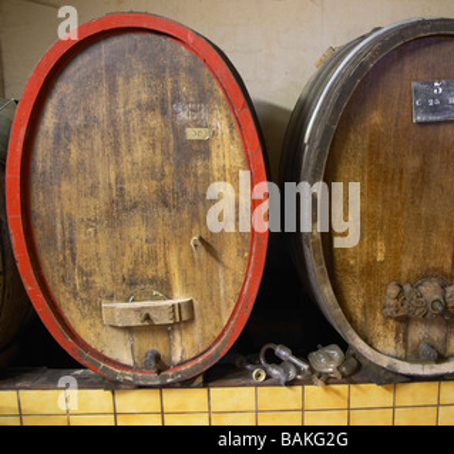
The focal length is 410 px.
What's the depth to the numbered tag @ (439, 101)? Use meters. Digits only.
1.87
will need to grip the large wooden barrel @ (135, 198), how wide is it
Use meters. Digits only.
1.21
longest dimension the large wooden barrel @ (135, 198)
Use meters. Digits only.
1.76
